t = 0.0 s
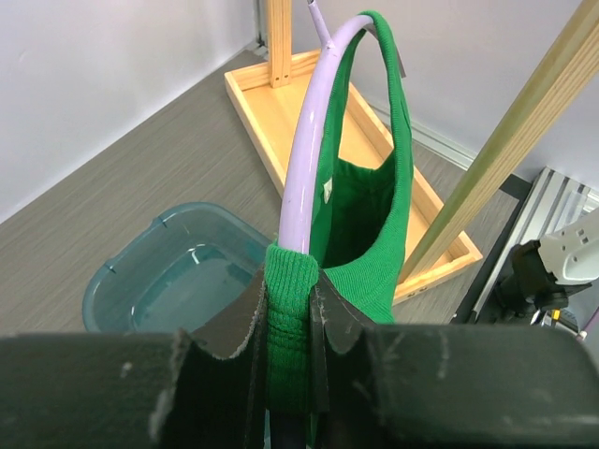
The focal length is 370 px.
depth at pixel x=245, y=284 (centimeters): 59.5
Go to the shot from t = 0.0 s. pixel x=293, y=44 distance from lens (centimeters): 90.4
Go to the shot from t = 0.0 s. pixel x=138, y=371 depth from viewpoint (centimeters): 3.1
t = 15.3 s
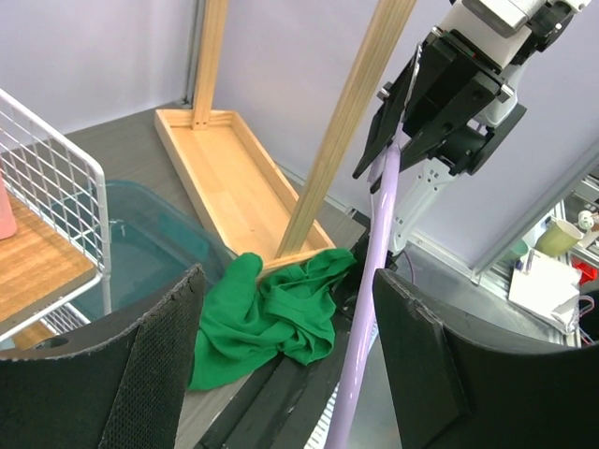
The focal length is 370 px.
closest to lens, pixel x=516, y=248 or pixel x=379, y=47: pixel x=379, y=47
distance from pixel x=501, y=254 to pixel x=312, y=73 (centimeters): 67.4
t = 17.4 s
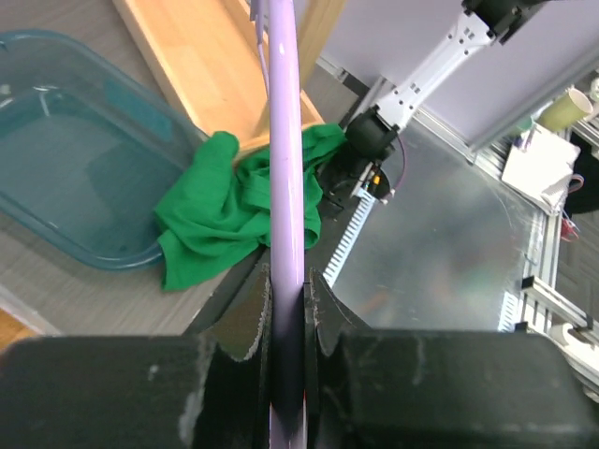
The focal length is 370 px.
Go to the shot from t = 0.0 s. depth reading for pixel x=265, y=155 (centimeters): 68.5
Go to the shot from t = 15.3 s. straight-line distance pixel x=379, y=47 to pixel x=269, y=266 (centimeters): 42.3
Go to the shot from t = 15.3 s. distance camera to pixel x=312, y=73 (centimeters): 95.9
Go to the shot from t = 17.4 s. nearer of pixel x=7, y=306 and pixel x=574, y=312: pixel x=7, y=306
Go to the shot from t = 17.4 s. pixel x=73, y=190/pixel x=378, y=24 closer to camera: pixel x=73, y=190
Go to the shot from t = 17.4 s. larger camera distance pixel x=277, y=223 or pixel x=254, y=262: pixel x=254, y=262
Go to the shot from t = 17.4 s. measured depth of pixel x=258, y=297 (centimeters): 11.2
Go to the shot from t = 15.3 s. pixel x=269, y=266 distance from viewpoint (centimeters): 71.4
